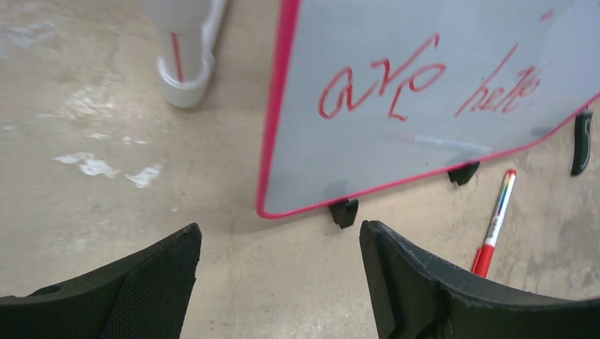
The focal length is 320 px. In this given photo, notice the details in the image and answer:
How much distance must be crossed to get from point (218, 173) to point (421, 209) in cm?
20.8

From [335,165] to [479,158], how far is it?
194 mm

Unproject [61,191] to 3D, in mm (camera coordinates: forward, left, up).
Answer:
(232, 174, -16)

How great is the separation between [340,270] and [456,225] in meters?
0.15

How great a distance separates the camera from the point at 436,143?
259 millimetres

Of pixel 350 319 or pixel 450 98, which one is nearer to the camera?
pixel 450 98

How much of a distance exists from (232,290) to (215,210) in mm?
67

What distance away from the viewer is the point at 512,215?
0.37m

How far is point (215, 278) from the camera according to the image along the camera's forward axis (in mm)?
255

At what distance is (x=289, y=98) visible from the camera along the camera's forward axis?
0.15 meters

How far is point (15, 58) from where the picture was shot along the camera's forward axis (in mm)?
238

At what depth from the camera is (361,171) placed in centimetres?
24.6

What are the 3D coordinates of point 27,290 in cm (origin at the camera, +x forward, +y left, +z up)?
(21.6, 18.6, -8.3)

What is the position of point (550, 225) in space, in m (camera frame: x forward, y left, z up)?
(0.388, -0.311, -0.070)

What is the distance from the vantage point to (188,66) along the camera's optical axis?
0.20 m

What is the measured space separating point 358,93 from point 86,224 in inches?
8.47

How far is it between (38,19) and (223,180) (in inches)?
7.37

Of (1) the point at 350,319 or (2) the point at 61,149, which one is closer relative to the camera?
(2) the point at 61,149

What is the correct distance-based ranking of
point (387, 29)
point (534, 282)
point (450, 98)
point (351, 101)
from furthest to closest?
1. point (534, 282)
2. point (450, 98)
3. point (351, 101)
4. point (387, 29)

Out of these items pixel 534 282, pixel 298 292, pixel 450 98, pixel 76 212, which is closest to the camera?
pixel 450 98

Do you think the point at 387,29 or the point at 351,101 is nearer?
the point at 387,29

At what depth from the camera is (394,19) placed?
137mm

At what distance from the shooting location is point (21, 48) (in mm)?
240
